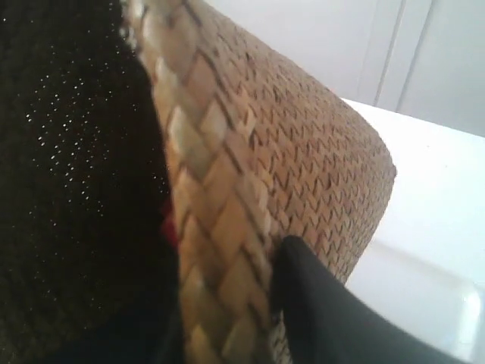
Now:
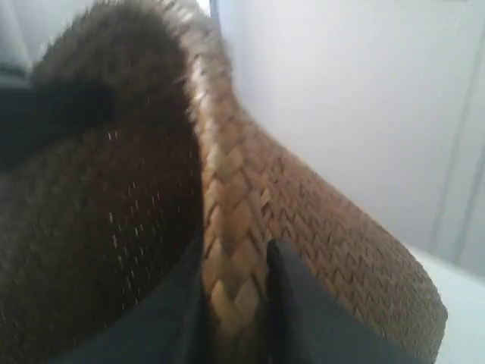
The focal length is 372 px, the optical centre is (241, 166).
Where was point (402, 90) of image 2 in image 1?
out of view
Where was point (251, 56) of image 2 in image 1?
out of view
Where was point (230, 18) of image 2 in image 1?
out of view
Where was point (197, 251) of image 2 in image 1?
on the gripper
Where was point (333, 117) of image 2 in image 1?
out of view
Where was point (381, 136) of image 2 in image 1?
out of view
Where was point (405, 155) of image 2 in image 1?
out of view
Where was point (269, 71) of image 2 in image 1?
out of view
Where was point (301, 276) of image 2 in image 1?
on the gripper
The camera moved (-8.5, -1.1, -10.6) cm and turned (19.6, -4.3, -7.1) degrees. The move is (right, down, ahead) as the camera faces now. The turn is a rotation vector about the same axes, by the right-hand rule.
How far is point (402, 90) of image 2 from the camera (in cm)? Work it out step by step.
In image 1: out of view, so can't triangulate
Depth ≈ 103.4 cm
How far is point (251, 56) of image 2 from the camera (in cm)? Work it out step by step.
In image 1: out of view, so can't triangulate
Depth ≈ 128.4 cm
